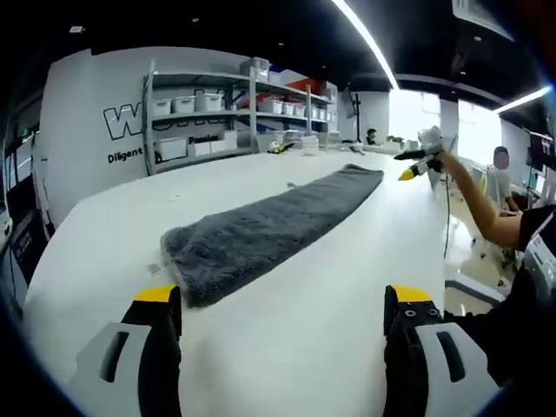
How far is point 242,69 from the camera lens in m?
2.448

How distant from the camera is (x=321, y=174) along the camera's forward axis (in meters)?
0.673

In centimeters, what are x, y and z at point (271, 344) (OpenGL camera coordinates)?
(-0.8, -11.0, -11.9)

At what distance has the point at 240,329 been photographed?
0.431 ft

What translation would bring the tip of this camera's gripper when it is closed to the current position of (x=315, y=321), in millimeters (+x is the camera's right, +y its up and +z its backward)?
(33, -50, -16)

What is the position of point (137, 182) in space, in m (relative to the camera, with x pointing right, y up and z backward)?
(-0.741, 0.135, -0.731)

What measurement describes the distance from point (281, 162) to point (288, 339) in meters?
0.925

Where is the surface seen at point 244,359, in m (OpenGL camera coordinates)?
(-0.028, -0.116, -0.104)

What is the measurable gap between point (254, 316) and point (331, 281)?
0.091m

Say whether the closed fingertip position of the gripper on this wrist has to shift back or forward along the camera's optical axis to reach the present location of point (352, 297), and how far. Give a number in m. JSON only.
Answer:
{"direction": "forward", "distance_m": 0.037}

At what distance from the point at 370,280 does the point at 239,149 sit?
265.3cm

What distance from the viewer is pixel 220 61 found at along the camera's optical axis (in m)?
2.336

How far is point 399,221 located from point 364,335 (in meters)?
0.263

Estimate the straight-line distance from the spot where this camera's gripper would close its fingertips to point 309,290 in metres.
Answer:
0.070

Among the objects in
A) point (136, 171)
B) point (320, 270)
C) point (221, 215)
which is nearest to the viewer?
point (320, 270)

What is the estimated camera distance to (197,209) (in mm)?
373

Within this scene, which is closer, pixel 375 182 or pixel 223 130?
pixel 375 182

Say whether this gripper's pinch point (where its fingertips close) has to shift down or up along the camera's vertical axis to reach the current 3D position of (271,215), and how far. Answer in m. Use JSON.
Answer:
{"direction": "up", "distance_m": 0.037}

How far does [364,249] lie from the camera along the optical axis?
237 millimetres

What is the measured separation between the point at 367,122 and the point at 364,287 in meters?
6.640

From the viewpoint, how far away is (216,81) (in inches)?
84.87

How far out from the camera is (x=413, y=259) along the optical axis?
203 mm

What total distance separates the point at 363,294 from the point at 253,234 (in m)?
0.170

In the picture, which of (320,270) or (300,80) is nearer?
(320,270)

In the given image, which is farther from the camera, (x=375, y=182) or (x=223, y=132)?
(x=223, y=132)

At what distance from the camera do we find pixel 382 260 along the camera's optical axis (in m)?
0.211

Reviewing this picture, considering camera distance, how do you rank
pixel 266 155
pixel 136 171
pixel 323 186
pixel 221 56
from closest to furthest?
pixel 323 186, pixel 266 155, pixel 136 171, pixel 221 56
